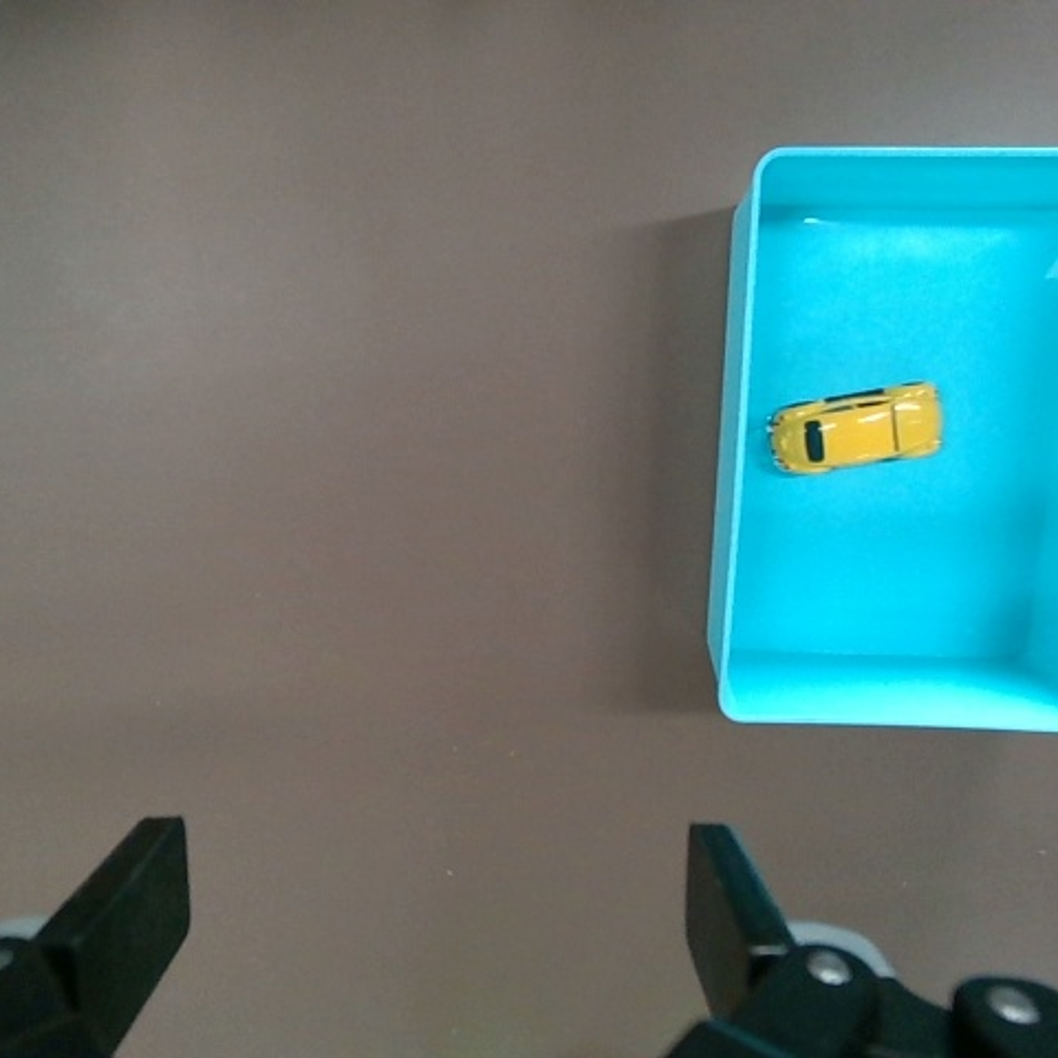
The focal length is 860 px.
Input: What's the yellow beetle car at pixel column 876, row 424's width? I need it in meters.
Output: 0.043 meters
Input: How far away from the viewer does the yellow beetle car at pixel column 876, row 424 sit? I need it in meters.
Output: 0.531 meters
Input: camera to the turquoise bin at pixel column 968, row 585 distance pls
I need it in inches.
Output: 22.8 inches
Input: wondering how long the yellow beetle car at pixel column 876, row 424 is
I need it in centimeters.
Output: 10.4 centimeters
